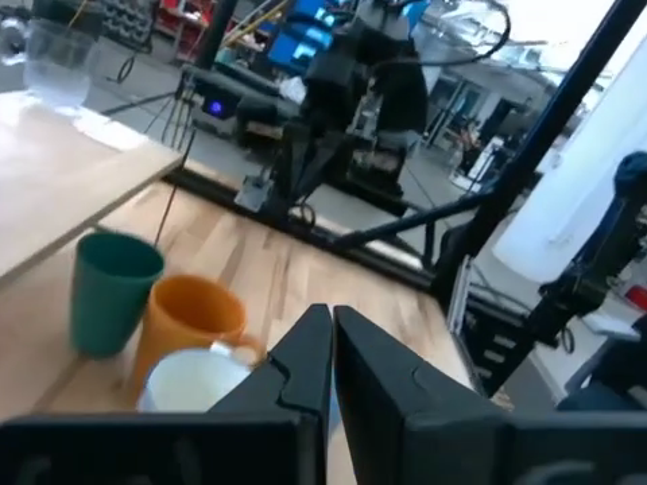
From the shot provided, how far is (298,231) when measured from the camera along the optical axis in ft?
2.813

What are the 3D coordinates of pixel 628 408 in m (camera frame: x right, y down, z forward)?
(1.175, 0.643, 1.749)

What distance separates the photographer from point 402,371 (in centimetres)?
7.2

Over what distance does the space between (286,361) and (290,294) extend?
59.9 centimetres

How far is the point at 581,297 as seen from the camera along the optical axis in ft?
2.862

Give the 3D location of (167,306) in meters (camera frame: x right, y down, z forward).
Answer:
(-0.141, 0.058, 0.385)

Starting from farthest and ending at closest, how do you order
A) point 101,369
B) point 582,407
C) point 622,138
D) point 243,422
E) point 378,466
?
point 622,138 → point 582,407 → point 101,369 → point 378,466 → point 243,422

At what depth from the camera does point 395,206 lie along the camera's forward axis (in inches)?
48.41

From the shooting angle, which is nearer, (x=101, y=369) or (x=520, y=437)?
(x=520, y=437)

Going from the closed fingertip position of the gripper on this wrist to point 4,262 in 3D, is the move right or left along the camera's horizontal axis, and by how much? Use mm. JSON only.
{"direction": "left", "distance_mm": 196}

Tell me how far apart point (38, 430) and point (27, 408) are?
0.350 metres

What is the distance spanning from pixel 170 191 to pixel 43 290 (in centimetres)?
41.9

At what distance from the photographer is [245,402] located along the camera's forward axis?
0.060m

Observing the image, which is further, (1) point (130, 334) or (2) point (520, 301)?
(2) point (520, 301)

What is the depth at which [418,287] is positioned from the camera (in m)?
0.903

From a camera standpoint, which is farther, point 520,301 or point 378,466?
point 520,301

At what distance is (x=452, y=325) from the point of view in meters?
0.816

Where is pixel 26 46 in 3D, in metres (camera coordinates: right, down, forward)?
(-0.318, -0.211, 0.444)

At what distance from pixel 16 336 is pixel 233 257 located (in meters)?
0.363

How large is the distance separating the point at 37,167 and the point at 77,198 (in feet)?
0.184

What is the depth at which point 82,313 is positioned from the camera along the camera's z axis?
34.8cm

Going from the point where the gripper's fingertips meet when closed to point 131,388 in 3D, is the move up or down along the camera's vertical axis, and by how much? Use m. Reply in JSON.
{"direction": "down", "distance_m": 0.106}

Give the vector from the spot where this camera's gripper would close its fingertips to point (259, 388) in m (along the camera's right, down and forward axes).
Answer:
(-0.012, 0.001, -0.046)

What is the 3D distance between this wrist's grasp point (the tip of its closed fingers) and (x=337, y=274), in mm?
695

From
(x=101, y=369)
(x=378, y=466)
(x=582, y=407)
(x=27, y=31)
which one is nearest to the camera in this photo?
(x=378, y=466)

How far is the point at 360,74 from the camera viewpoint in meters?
0.445

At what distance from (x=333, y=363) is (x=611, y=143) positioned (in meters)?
4.414
